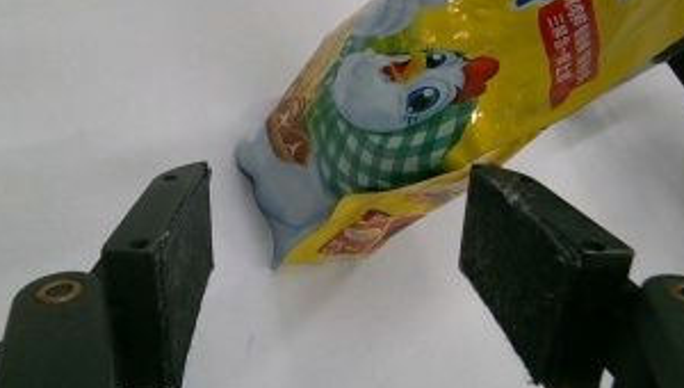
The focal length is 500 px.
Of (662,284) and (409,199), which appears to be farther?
(409,199)

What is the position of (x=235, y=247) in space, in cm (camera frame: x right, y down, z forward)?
(-3.9, 2.0, 18.0)

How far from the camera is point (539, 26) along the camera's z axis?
0.131 metres

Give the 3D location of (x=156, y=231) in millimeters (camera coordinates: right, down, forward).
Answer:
(-29, 6, 76)

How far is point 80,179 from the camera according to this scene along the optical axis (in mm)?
156

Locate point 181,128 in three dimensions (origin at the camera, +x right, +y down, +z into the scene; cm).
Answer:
(-6.2, -2.5, 18.6)

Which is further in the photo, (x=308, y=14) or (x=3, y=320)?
(x=308, y=14)

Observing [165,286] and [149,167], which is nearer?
[165,286]

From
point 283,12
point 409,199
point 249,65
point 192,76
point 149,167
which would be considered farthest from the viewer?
point 283,12

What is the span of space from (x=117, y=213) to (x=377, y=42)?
10.2 centimetres

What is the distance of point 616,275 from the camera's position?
0.076 m

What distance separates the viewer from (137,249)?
0.235 feet

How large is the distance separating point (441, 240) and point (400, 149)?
0.396ft

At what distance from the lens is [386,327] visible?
8.18 inches

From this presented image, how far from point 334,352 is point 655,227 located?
318 mm

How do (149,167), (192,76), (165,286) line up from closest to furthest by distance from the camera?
(165,286)
(149,167)
(192,76)

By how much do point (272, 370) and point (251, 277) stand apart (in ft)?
0.110

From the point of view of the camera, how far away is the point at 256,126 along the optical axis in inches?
8.20

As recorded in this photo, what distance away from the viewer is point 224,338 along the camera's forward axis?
0.164 meters

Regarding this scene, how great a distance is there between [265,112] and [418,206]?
0.087m

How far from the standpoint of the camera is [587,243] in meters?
0.077

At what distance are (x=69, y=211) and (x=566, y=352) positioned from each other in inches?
5.57

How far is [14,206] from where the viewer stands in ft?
0.462
